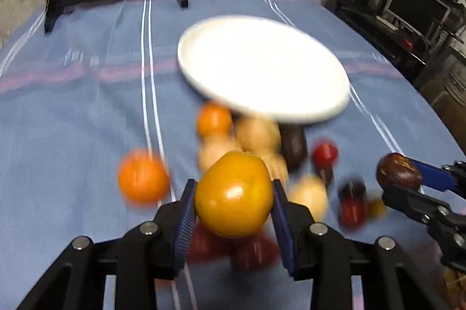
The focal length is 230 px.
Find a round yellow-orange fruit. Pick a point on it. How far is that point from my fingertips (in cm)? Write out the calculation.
Where the fingertips would meet: at (231, 186), depth ≈ 13.1 cm
Round yellow-orange fruit: at (233, 195), depth ≈ 9.4 cm
Ahead = object depth − fingertip depth = 9.4 − 13.1 = -3.7 cm
Right of the fingertips ≈ 0.1 cm
Down from the fingertips ≈ -0.6 cm
Total distance = √(ahead² + right² + down²) = √((-3.7)² + 0.1² + (-0.6)²) = 3.7 cm
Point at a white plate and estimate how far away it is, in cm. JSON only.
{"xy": [261, 67], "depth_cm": 34.8}
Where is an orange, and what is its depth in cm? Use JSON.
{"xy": [143, 179], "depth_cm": 17.1}
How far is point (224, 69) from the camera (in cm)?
32.7
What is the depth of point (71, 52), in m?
0.31
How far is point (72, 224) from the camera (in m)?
0.16
